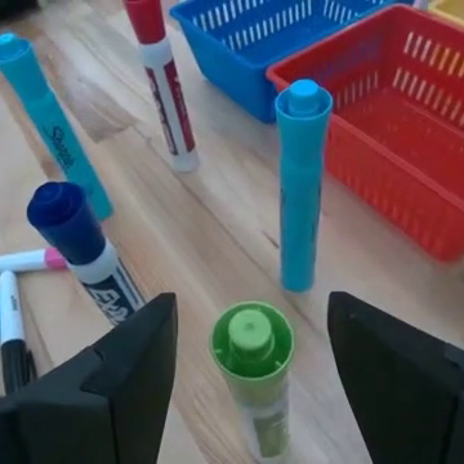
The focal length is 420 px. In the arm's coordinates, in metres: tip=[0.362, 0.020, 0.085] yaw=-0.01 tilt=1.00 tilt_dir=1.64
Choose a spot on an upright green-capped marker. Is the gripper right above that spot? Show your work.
Upright green-capped marker: at (251, 367)
Going straight down, the gripper lands at: (263, 407)
Offset right in the image ~ -0.001 m
Offset up in the image ~ -0.021 m, ignoring height (the point only appears above the landing spot because of the viewpoint)
Image right, in the arm's axes = (cos(yaw), sin(yaw)) = (cos(-0.01), sin(-0.01)) = (1.000, -0.010)
Image up, in the arm's axes = (-sin(yaw), cos(yaw)) = (0.010, 1.000)
Move = offset right * image right + offset up * image up = -0.001 * (1.000, -0.010) + (-0.021) * (0.010, 1.000) = (-0.001, -0.021) m
Goal = tip + move = (0.362, 0.020) + (-0.001, -0.021) = (0.361, -0.001) m
Length of the move = sqrt((-0.001)**2 + (-0.021)**2) = 0.021 m
Lined up (within 0.02 m)? 0.021 >= 0.02, so no
